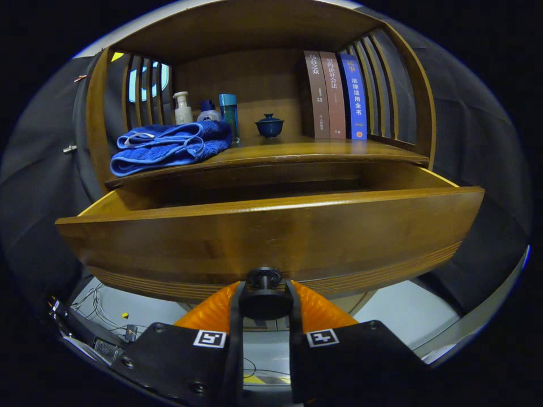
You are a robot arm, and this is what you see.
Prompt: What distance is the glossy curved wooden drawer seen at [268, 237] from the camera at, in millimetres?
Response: Estimated at 129 mm.

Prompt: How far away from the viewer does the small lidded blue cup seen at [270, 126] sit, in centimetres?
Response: 39.6 cm from the camera.

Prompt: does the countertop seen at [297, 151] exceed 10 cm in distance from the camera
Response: Yes

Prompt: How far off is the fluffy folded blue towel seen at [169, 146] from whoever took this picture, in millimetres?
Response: About 212 mm from the camera.

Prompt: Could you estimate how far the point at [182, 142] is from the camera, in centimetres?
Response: Somewhere near 22.0 cm.

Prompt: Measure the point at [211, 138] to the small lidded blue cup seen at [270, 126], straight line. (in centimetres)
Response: roughly 18.5 cm

